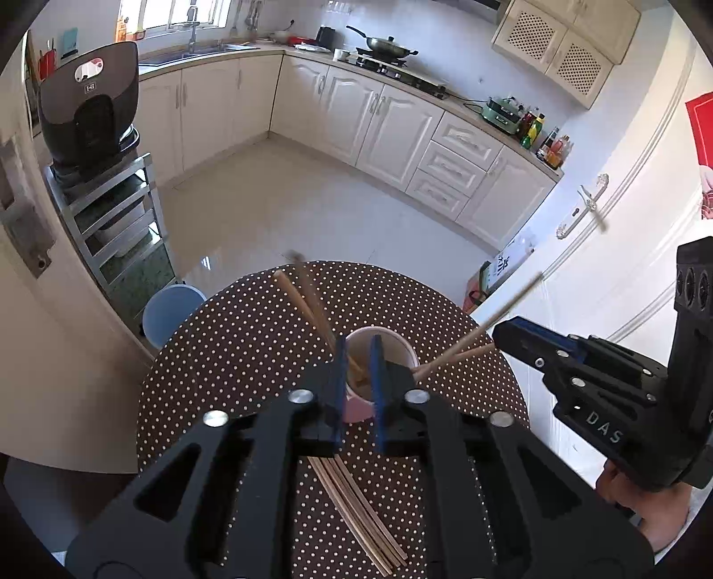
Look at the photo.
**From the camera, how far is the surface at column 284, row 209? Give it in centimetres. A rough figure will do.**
147cm or so.

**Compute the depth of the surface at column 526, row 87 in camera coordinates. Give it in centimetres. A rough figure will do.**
132cm or so.

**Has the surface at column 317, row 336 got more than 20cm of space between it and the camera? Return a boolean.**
true

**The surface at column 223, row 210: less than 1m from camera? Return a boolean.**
false

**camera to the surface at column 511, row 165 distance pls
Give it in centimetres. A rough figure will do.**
Depth: 137cm.

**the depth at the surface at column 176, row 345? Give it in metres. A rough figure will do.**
I'd say 0.27m.

